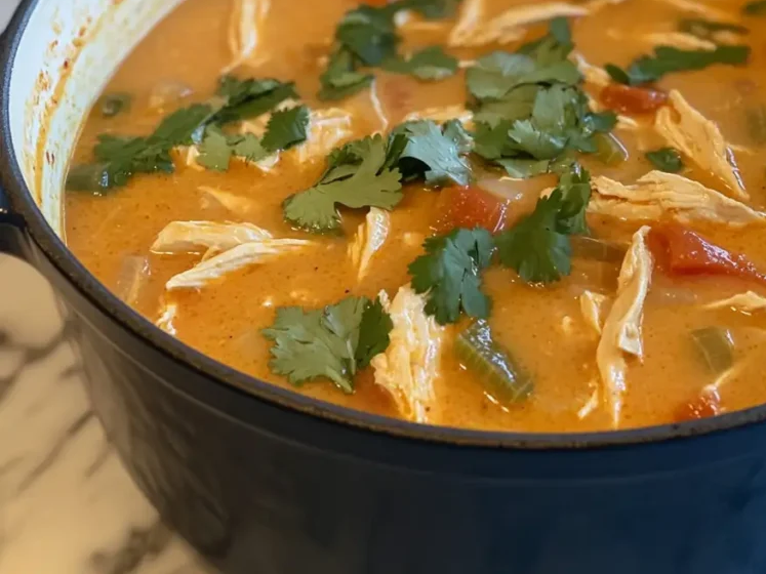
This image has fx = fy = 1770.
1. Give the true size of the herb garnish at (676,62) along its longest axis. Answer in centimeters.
4 centimetres.
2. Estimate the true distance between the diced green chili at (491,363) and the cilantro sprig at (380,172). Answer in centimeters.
7 centimetres.
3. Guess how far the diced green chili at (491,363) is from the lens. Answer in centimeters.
39 centimetres.
